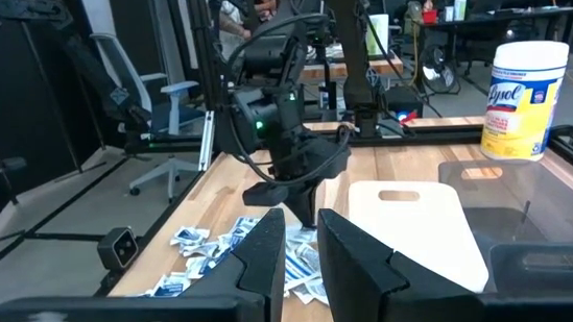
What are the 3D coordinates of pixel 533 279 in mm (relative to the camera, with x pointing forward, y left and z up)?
(351, -256, -123)

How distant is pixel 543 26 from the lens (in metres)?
3.91

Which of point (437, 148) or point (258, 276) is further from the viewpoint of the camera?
point (437, 148)

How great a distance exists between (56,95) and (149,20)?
3.939 feet

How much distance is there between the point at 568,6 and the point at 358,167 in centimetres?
458.2

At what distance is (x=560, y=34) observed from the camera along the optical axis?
400.1cm

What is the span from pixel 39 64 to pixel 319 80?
7.143 feet

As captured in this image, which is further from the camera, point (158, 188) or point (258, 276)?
point (158, 188)

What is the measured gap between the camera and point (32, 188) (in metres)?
2.52

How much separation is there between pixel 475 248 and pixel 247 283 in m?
0.35

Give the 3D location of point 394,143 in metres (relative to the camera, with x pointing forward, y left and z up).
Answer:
(0.785, -0.246, 0.040)

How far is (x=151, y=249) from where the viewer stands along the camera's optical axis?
0.51 m

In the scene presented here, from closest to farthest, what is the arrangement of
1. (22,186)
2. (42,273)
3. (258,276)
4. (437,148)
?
(258,276), (437,148), (42,273), (22,186)

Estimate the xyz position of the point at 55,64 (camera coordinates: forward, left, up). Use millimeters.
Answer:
(2663, 1849, 778)

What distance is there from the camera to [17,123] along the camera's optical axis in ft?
7.83

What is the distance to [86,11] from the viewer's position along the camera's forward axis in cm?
299.5

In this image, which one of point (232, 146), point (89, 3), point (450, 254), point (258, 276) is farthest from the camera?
point (89, 3)

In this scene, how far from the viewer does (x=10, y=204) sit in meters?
2.35

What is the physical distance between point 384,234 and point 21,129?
9.546 feet

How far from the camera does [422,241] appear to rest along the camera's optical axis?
0.37 m

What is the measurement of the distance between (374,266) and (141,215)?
2293mm

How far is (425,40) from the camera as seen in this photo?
370.4cm

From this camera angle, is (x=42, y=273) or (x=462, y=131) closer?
(x=462, y=131)
